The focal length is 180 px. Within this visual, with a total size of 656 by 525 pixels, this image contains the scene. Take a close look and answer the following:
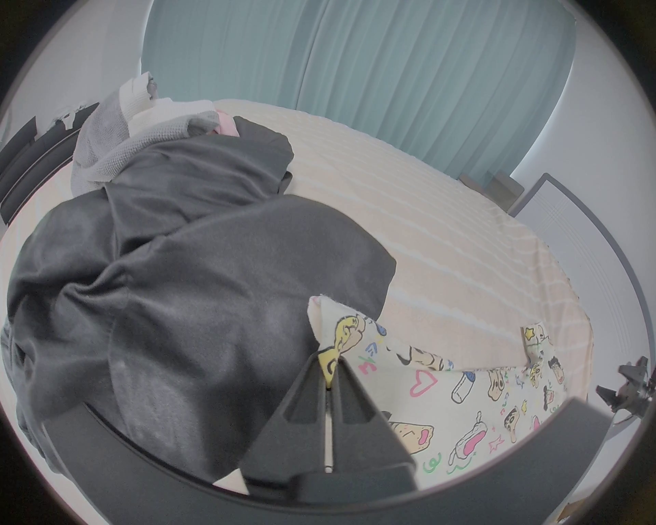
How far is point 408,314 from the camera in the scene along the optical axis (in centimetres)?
16.6

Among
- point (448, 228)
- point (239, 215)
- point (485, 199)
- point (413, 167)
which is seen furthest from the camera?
point (485, 199)

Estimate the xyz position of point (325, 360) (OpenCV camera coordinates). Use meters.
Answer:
(-0.001, 0.045, 0.077)

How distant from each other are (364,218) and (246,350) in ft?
0.734

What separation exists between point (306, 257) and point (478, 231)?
555 millimetres

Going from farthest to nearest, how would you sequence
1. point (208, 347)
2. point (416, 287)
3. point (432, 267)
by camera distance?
1. point (432, 267)
2. point (416, 287)
3. point (208, 347)

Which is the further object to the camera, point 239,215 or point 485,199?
point 485,199

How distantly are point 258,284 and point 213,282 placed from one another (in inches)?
0.86

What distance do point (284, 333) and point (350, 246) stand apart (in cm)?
7.5

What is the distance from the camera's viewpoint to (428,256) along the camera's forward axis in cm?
24.1

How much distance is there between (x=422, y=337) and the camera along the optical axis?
6.01 inches

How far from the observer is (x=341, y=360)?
80mm

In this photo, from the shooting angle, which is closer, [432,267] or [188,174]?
[188,174]

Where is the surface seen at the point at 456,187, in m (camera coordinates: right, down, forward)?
(0.621, -0.361, 0.691)

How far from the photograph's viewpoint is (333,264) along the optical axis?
0.379 feet

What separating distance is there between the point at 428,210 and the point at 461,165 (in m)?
1.232

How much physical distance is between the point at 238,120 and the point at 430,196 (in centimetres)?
48.6

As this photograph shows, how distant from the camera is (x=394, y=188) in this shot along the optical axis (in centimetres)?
37.0

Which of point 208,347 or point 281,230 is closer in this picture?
point 208,347

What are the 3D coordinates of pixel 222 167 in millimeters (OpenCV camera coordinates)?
(-84, -76, 119)

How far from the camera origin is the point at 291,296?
94 mm

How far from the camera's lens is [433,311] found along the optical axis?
17.8 centimetres

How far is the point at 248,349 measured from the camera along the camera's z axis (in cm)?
7.3
